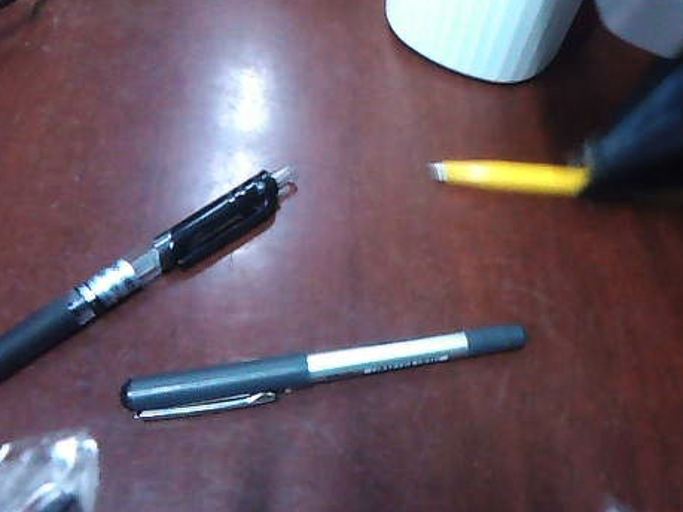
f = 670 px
point column 223, row 292 depth - 25 cm
point column 301, row 450 vs point column 432, row 128 farther - point column 432, row 128
point column 43, row 264–point column 432, row 128 distance - 16 cm
